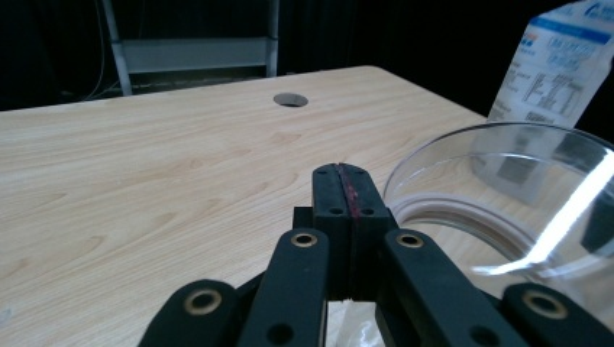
Pixel x=128, y=38 is how far from the camera? A rough figure will do. Answer in a sentence.
Answer: I'd say 137 centimeters.
Pixel x=309, y=159 is how far from the camera? A rough figure will do. Answer in a sentence.
Answer: I'd say 33 centimeters.
Pixel x=464, y=216 is how far from the camera? A rough figure will do. Answer in a sentence.
Answer: I'd say 13 centimeters.
Pixel x=568, y=106 is how far from the camera? A rough figure will do. Answer in a sentence.
Answer: I'd say 27 centimeters.
Pixel x=320, y=220 is how far from the camera? A rough figure will do. Answer in a sentence.
Answer: I'd say 8 centimeters.
